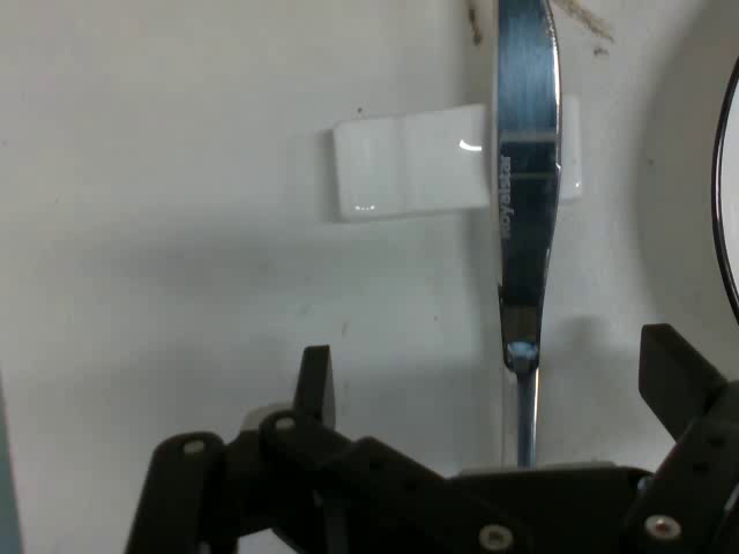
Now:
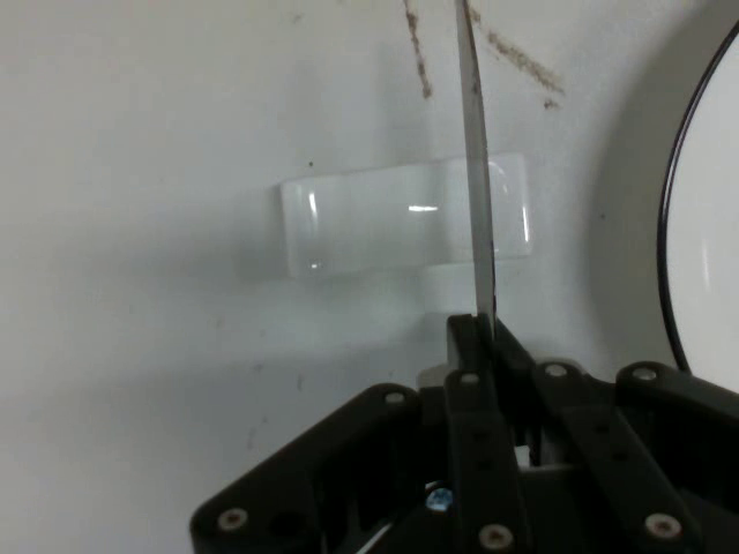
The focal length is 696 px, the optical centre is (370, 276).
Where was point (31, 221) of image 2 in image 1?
[86, 165]
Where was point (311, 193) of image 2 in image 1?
[364, 136]
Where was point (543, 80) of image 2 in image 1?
[593, 27]
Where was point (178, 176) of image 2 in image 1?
[231, 121]
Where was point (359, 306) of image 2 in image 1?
[407, 250]
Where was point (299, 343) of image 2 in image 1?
[347, 286]
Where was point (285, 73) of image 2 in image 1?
[338, 20]
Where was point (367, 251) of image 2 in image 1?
[418, 192]
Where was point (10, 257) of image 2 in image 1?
[65, 201]
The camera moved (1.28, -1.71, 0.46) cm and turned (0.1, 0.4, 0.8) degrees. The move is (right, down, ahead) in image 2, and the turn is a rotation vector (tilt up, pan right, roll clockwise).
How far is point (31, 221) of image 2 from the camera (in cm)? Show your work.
Match in image 1: (86, 165)
Lens distortion: small
Corrected for the turn = (86, 165) rotated by (-0.1, -0.4, -0.8) degrees = (79, 170)
Disparity in y = 170 - 221 = -51 px
Pixels from centre = 170 - 276 = -106 px
Depth = (focal length * move down - pixels from centre * move ahead) / disparity = (696 * (-1.71) - (-106) * 0.46) / (-51) = (-1190.16 - (-48.76)) / (-51) = -1141.4 / (-51) = 22.4 cm
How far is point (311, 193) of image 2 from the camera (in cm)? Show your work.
Match in image 1: (364, 136)
Lens distortion: small
Corrected for the turn = (364, 136) rotated by (-0.1, -0.4, -0.8) degrees = (357, 137)
Disparity in y = 137 - 193 = -56 px
Pixels from centre = 137 - 276 = -139 px
Depth = (focal length * move down - pixels from centre * move ahead) / disparity = (696 * (-1.71) - (-139) * 0.46) / (-56) = (-1190.16 - (-63.94)) / (-56) = -1126.22 / (-56) = 20.1 cm
